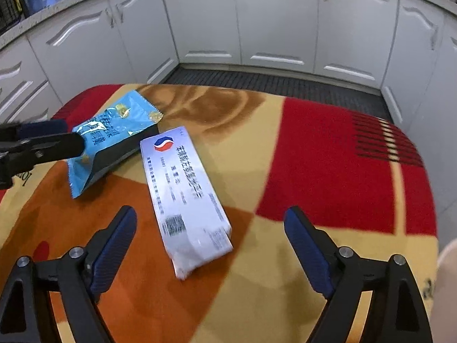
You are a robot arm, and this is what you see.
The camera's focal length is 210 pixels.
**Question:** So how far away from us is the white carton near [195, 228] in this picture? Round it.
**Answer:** 13 cm.

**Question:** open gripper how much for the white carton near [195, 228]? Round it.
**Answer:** 4 cm.

